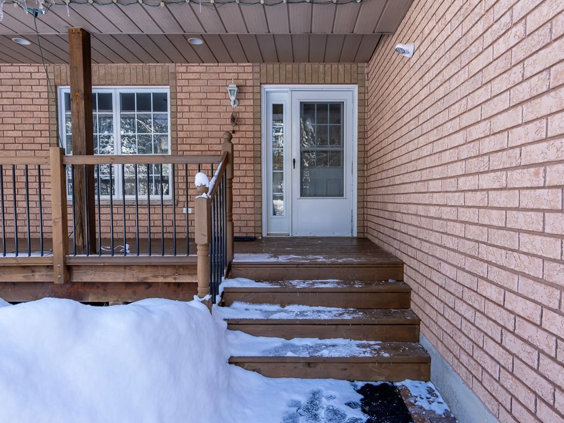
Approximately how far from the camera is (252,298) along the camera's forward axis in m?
3.04

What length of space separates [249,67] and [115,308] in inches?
156

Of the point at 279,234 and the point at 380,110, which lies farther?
the point at 279,234

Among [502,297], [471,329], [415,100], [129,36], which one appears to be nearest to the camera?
[502,297]

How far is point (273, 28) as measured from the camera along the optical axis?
3.69 metres

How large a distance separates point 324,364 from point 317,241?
7.30ft

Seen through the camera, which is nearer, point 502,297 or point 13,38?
point 502,297

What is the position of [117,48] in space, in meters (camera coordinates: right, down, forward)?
(-1.91, -1.90, 4.56)

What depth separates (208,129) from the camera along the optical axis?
202 inches

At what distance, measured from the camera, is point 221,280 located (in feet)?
10.4

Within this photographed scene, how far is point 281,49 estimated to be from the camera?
4.46 m

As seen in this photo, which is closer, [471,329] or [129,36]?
[471,329]

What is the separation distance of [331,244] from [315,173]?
1.19 m

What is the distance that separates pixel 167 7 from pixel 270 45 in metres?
1.34

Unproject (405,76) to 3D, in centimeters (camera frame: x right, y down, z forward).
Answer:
(108, -116, 319)

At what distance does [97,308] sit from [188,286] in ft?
4.96

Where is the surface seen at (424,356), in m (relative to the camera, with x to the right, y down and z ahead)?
(0.97, 0.99, 2.48)

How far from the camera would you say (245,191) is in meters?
5.17

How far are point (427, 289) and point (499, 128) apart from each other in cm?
133

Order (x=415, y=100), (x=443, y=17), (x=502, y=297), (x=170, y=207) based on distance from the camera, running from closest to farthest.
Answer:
1. (x=502, y=297)
2. (x=443, y=17)
3. (x=415, y=100)
4. (x=170, y=207)

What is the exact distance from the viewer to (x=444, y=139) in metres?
2.31

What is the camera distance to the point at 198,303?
2.60 metres

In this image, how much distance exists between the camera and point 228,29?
12.4 ft
